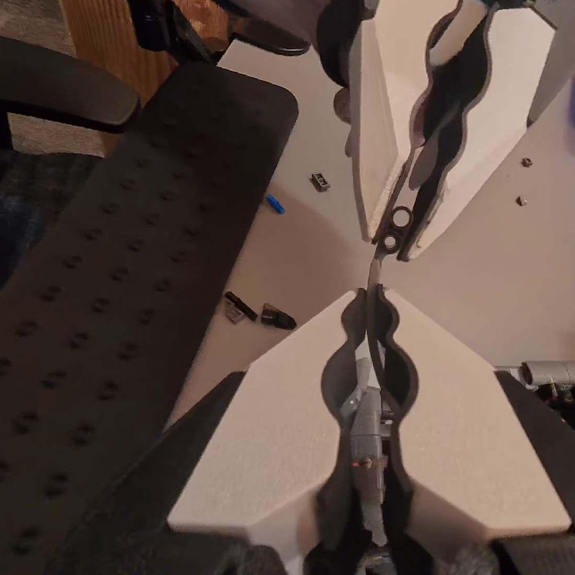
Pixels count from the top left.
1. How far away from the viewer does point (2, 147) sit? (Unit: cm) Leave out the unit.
58.3
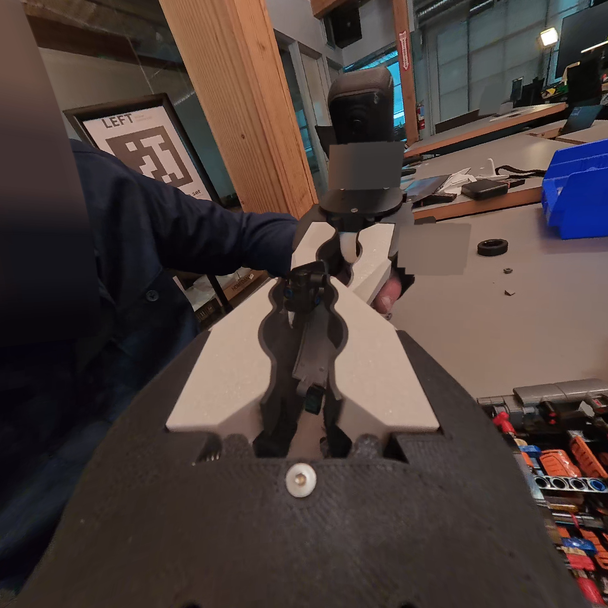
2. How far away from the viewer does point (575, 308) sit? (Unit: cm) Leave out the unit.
28.6
